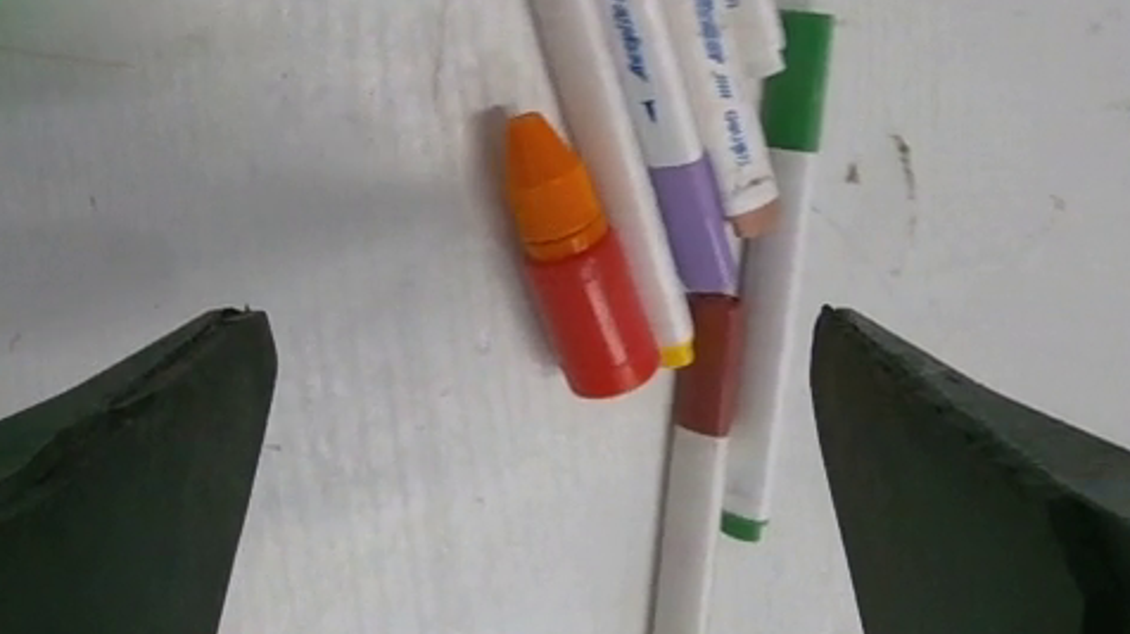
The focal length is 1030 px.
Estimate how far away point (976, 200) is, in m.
0.258
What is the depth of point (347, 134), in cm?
18.9
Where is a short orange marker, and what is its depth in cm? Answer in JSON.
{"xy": [580, 276], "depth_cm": 20.0}
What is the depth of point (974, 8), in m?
0.247
